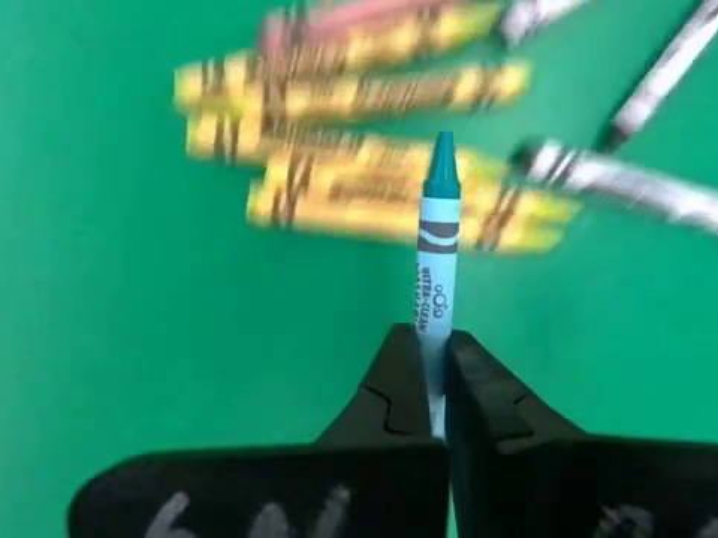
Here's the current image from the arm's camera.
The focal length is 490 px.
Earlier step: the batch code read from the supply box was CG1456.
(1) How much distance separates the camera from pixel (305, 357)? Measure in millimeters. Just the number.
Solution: 143
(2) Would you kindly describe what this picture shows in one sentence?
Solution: A black gripper holds a light blue crayon with a teal tip above a green surface where blurry yellow, pinkish and pale-wrapped crayons are scattered.
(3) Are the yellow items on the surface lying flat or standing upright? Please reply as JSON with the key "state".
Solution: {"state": "lying flat"}
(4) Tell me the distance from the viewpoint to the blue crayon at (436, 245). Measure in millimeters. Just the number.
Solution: 96
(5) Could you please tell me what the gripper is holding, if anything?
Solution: The gripper is holding a crayon with a light blue wrapper and a teal tip.
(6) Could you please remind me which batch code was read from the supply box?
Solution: The batch code read from the supply box was CG1456.
